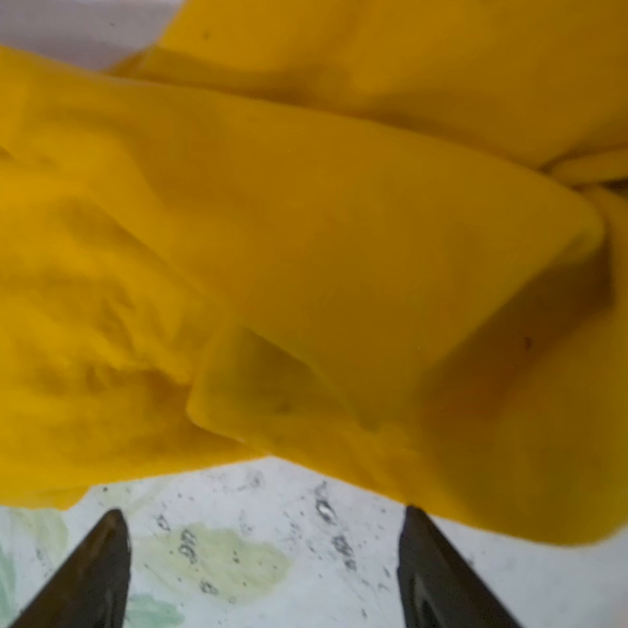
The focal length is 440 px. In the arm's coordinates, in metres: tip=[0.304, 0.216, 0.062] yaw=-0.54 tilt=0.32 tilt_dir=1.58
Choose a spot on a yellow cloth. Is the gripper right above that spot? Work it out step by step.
Yellow cloth: pixel (534, 104)
Where the gripper would land: (285, 415)
Offset right in the picture ≈ 0.056 m
Offset up in the picture ≈ 0.084 m
Picture right, in the arm's axes = (cos(yaw), sin(yaw)) = (cos(-0.54), sin(-0.54)) = (0.858, -0.514)
Picture up, in the arm's axes = (-sin(yaw), cos(yaw)) = (0.514, 0.858)
Move = offset right · picture right + offset up · picture up = 0.056 · (0.858, -0.514) + 0.084 · (0.514, 0.858) = (0.091, 0.043) m
New position = tip + move = (0.304, 0.216) + (0.091, 0.043) = (0.395, 0.259) m
Distance to move = √(0.091² + 0.043²) = 0.101 m
Lined up (within 0.02 m)? 0.101 ≥ 0.02, so no
